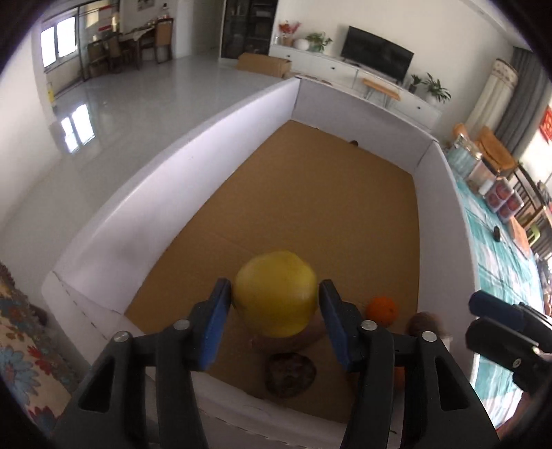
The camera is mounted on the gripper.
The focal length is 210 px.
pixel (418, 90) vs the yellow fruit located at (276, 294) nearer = yellow fruit located at (276, 294)
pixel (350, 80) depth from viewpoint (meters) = 2.058
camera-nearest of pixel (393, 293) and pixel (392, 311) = pixel (392, 311)
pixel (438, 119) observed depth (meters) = 1.848
